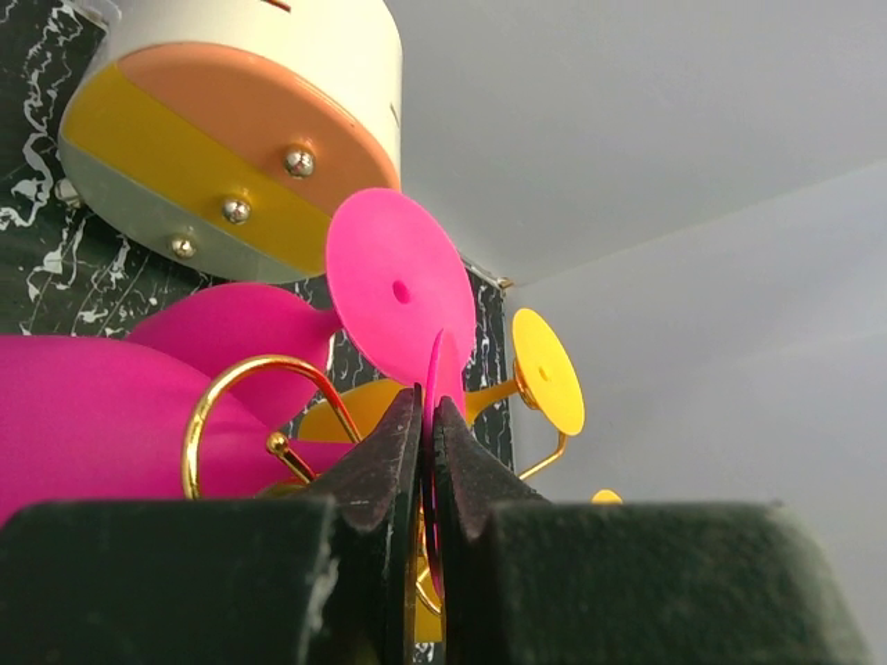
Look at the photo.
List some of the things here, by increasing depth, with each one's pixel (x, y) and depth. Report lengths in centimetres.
1. gold metal ring: [277, 444]; 13.8 cm
2. pink vase: [82, 419]; 14.3 cm

